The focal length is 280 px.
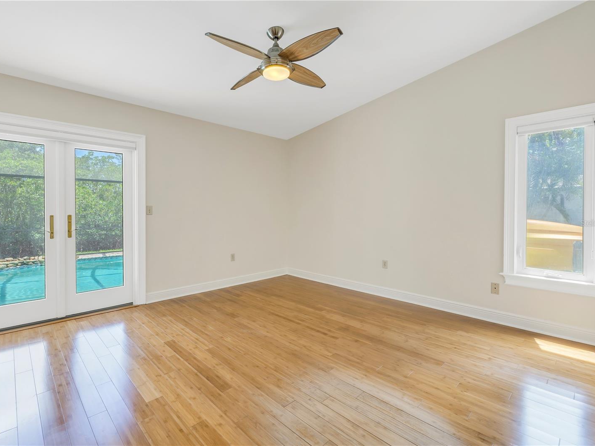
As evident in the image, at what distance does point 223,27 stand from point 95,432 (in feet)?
10.4

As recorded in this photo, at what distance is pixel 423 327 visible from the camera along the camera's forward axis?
322 cm

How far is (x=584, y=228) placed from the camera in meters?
2.95

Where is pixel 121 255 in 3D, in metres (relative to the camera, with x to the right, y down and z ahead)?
(-2.38, 0.44, 3.68)

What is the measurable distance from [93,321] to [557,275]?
5.09 metres

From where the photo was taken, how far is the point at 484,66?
3.45m

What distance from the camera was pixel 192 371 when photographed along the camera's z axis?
2.21m

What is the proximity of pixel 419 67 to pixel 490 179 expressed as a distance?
64.9 inches

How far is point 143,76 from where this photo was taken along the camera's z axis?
3057mm

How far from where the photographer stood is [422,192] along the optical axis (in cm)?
398

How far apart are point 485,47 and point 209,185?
4.03 m

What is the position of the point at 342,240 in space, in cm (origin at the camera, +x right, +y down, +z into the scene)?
(76, 30, 492)

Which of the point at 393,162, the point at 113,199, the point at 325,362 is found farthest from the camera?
the point at 393,162

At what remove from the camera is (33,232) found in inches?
118

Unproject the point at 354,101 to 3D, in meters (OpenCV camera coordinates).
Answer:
(0.86, -1.88, 4.44)

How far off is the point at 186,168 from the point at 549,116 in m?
4.44

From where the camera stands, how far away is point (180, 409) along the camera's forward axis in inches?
69.8

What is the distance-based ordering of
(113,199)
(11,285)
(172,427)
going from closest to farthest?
(172,427), (11,285), (113,199)

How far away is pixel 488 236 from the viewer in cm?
346

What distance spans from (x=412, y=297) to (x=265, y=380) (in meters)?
2.69

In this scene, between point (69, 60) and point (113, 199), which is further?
point (113, 199)

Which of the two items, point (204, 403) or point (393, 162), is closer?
point (204, 403)

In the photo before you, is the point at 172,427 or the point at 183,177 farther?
the point at 183,177
